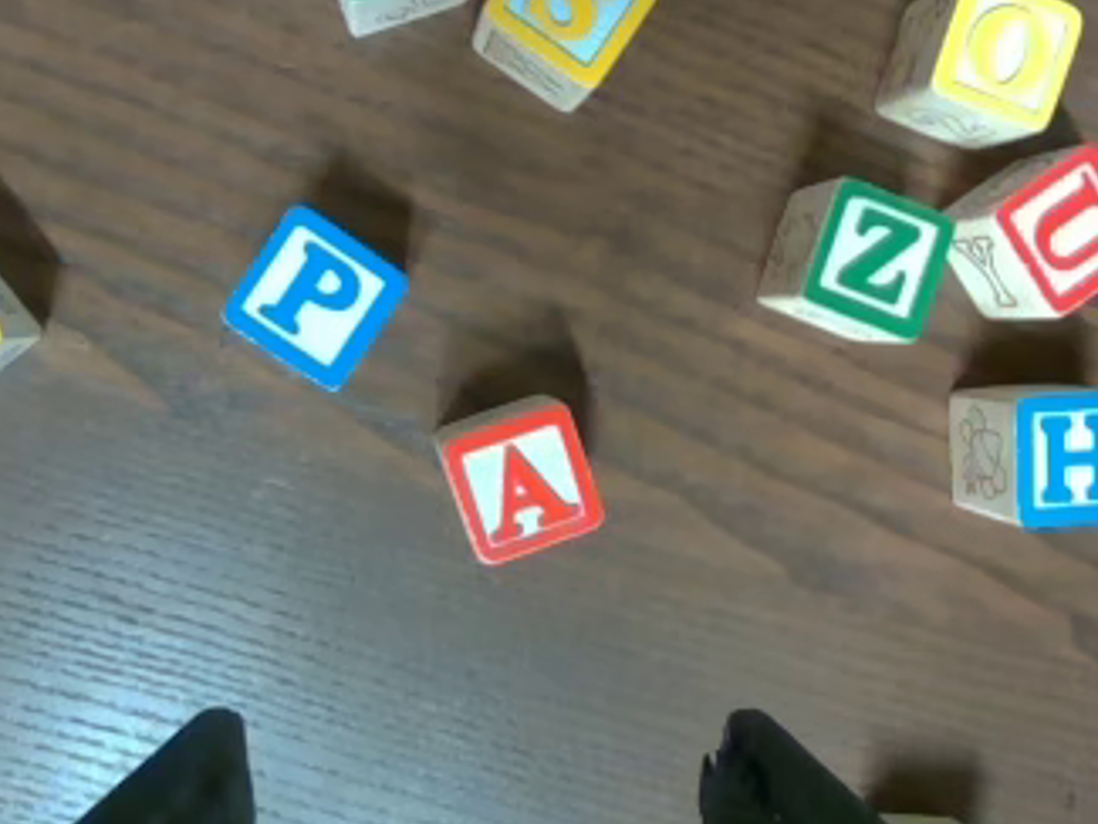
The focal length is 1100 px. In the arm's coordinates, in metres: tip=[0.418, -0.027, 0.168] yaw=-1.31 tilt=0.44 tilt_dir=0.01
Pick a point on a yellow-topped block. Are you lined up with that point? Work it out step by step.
Yellow-topped block: pixel (978, 69)
Where the gripper would land: (383, 502)
Gap right in the picture ≈ 0.132 m
Gap up in the picture ≈ 0.102 m
Picture right, in the arm's axes = (cos(yaw), sin(yaw)) = (cos(-1.31), sin(-1.31)) = (0.258, -0.966)
Picture up, in the arm's axes = (-sin(yaw), cos(yaw)) = (0.966, 0.258)
Move = gap right * picture right + gap up * picture up = 0.132 * (0.258, -0.966) + 0.102 * (0.966, 0.258) = (0.133, -0.101) m
New position = tip + move = (0.418, -0.027) + (0.133, -0.101) = (0.551, -0.128) m
Distance to move = sqrt(0.133^2 + (-0.101)^2) = 0.167 m
Lined up (within 0.02 m)? 0.167 >= 0.02, so no
